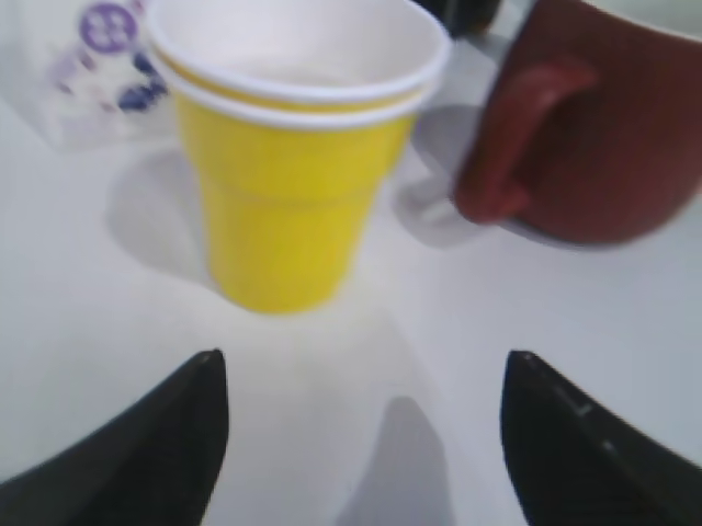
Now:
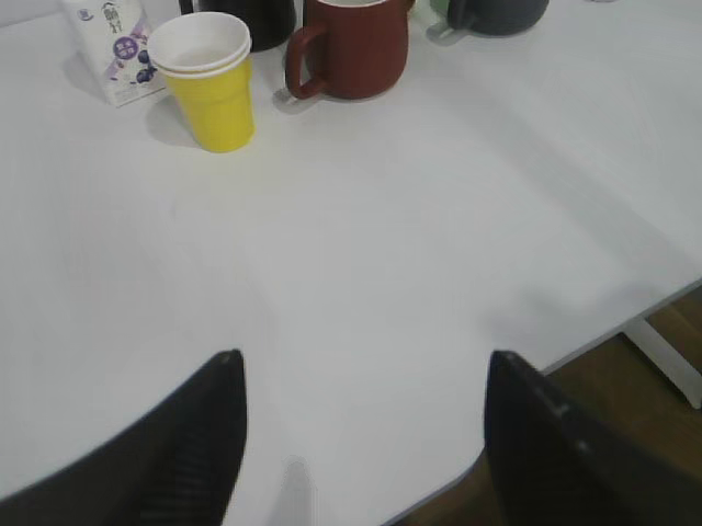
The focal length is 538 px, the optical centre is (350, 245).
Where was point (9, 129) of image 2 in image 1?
out of view
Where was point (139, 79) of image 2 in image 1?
[124, 102]
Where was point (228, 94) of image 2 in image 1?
[347, 190]
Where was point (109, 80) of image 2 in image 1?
[54, 89]
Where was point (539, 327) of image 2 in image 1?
out of view
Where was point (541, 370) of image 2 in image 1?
on the gripper
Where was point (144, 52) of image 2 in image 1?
[148, 48]
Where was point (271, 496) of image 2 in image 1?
out of view
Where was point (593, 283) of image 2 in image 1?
out of view
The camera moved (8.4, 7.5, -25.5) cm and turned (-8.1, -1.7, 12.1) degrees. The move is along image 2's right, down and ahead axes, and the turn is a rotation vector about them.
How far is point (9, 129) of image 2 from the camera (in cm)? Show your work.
Match in image 1: out of view, so can't triangulate
Estimated depth ≈ 45.1 cm
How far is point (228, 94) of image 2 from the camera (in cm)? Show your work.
Match in image 1: (347, 190)
Lens distortion: small
Corrected for the turn = (347, 190) rotated by (8.1, 1.7, -12.1) degrees = (343, 112)
Shift in x = 343 − 228 = 115 px
Pixels from centre = 343 − 350 = -7 px
Depth = (focal length × move right − pixels from centre × move ahead) / shift = (538 × 8.4 − (-7) × (-25.5)) / 115 = (4519.2 − 178.5) / 115 = 4340.7 / 115 = 37.7 cm
